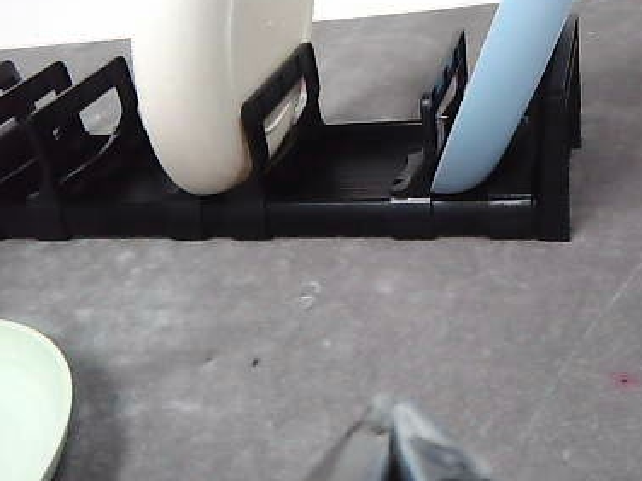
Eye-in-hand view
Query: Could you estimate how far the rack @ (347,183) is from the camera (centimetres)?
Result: Approximately 46.6 cm.
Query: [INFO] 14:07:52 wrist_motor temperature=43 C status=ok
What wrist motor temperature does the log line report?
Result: 43 C
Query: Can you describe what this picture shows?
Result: A black rack on a grey surface holds a cream dish and a light blue one upright, with part of a pale green dish at the left and blurry gripper tips at the bottom.
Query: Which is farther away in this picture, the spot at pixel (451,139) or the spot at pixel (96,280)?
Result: The spot at pixel (96,280).
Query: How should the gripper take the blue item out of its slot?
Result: Grip it gently by its exposed edge and lift it straight up along its tilt so it clears the slot.
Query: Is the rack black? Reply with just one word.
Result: Yes
